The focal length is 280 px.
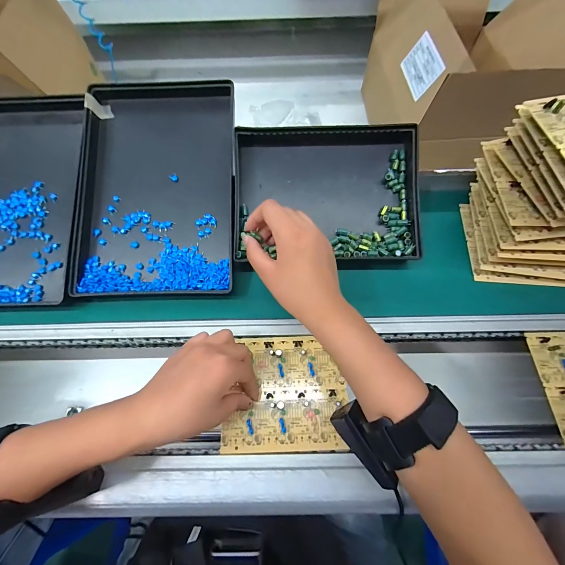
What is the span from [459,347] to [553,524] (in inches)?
11.24

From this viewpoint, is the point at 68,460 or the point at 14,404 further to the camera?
the point at 14,404

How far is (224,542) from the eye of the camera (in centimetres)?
28.3

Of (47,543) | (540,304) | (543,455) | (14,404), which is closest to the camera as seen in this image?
(543,455)

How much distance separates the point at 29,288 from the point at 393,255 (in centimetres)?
45.2

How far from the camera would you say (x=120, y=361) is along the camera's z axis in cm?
45.6

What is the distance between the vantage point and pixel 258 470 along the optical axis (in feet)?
0.92

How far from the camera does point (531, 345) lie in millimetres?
336

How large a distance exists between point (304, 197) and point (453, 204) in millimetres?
214

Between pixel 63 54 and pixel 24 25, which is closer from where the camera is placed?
pixel 24 25

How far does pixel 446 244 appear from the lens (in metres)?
0.38

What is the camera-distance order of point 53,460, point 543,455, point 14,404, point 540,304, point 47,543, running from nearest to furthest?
point 53,460, point 543,455, point 540,304, point 14,404, point 47,543

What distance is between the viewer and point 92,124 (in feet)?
1.25

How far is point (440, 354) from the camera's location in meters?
0.43

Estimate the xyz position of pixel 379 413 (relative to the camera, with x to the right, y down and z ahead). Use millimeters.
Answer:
(73, 99, 214)

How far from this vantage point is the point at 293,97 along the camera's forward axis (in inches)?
26.39

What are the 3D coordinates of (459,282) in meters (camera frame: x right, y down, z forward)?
(0.222, 0.000, 0.355)

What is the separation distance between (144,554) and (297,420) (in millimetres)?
210

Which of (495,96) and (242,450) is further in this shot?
(495,96)

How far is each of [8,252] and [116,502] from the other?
0.33 metres

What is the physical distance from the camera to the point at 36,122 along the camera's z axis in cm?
39.4

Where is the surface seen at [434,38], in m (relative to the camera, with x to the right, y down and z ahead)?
(0.241, -0.387, 0.451)

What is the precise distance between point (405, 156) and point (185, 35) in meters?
0.74
